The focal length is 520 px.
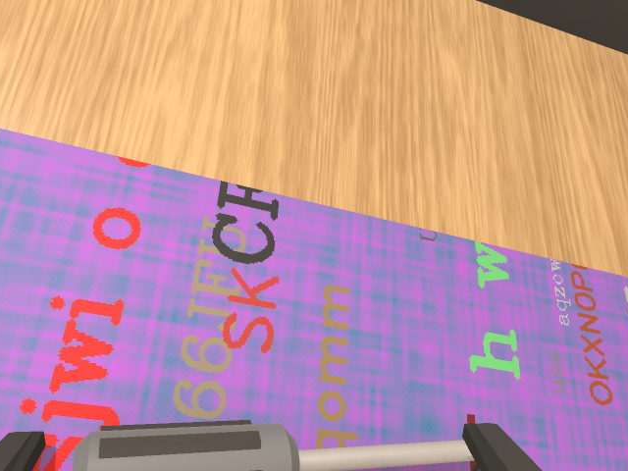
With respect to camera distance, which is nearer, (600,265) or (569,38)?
(600,265)

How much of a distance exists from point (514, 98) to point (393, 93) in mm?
62

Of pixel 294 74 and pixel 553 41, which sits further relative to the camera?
pixel 553 41

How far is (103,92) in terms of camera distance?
163mm

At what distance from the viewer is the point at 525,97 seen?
23.7 cm

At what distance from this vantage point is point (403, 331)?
0.546 feet

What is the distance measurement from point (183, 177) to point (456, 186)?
10.3cm

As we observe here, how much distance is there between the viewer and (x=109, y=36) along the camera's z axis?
0.172 meters

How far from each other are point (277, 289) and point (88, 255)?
0.178 ft

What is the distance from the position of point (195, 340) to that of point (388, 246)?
0.072 meters

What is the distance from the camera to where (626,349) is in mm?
197

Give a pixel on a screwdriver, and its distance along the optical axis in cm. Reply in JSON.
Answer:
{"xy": [241, 449], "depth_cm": 11.7}

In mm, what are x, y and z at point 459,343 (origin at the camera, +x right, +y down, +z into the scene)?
(47, 35, 172)

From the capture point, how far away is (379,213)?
0.601ft

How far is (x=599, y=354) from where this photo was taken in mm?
192

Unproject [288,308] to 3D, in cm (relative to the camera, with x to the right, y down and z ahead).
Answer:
(-0.8, 2.2, 15.5)

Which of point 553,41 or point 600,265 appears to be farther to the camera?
point 553,41

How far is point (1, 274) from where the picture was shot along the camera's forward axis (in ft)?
0.427
